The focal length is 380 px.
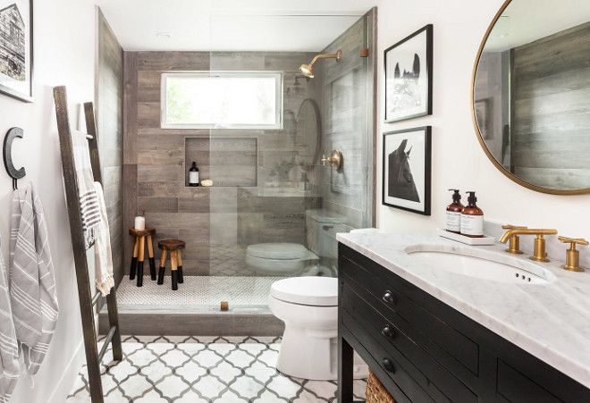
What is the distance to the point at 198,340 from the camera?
102 inches

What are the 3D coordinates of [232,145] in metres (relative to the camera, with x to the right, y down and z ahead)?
(-0.43, -0.39, 2.64)

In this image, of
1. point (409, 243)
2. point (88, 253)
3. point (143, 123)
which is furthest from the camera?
point (143, 123)

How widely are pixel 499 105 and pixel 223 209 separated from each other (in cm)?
188

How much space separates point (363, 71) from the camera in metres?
2.66

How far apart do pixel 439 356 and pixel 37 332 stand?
132 cm

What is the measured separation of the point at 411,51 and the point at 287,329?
5.64 feet

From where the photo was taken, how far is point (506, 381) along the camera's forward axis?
29.5 inches

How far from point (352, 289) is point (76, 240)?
1.29 meters

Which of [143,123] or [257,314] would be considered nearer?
[257,314]

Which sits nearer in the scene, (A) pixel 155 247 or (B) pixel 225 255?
(B) pixel 225 255

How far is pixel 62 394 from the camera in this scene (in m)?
1.84

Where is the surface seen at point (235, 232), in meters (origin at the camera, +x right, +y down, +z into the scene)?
(-0.43, 0.23, 2.75)

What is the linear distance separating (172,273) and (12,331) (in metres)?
2.16

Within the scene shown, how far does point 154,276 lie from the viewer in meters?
3.59

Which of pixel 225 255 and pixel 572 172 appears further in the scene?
pixel 225 255

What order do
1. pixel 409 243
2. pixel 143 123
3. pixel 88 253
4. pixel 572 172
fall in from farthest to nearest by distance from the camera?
pixel 143 123, pixel 88 253, pixel 409 243, pixel 572 172

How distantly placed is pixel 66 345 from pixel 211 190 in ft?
4.20

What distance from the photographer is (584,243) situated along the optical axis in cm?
114

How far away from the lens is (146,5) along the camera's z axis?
2609 mm

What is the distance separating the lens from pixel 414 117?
2.12m

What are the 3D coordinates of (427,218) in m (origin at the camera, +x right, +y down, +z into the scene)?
(0.71, 0.09, 2.03)

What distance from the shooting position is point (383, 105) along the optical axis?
2533mm
